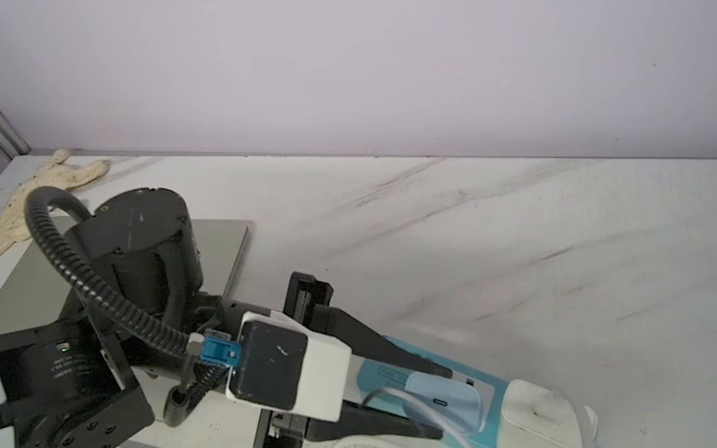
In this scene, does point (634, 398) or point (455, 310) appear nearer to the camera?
point (634, 398)

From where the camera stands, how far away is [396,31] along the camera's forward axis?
1.581 feet

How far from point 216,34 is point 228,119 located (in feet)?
0.364

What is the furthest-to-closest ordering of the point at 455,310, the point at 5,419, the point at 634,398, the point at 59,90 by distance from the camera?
the point at 59,90
the point at 455,310
the point at 634,398
the point at 5,419

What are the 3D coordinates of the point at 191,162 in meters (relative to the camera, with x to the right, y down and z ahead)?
(-0.237, -0.080, 0.637)

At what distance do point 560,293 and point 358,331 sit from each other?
22.0 centimetres

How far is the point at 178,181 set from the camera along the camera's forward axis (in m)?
0.618

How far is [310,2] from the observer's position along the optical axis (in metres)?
0.475

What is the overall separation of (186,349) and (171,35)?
0.441 meters

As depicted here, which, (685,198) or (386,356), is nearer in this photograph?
(386,356)

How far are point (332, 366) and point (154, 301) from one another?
0.119 m

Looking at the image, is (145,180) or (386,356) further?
(145,180)

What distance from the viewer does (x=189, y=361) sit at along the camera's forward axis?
0.212 metres

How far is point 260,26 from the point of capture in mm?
503

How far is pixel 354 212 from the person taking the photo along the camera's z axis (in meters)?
0.527

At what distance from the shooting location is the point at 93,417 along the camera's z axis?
239 millimetres

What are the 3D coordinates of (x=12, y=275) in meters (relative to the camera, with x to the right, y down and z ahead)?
(-0.444, 0.061, 0.543)

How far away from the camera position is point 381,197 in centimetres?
53.5

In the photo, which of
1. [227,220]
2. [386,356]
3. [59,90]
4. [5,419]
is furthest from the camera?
[59,90]

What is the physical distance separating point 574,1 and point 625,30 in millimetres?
50

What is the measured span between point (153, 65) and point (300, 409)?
50.7cm

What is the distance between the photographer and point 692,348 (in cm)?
38.2

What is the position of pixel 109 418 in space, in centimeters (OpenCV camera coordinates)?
(-14.3, 10.4, 24.8)
